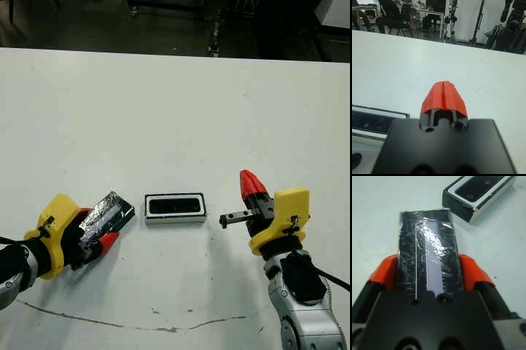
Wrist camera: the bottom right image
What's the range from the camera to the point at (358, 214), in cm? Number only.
15.2

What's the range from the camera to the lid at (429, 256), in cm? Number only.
10.2

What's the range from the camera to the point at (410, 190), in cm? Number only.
17.1

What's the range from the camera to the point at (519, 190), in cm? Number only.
17.2

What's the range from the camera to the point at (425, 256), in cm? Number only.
10.2

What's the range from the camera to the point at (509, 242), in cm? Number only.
13.5

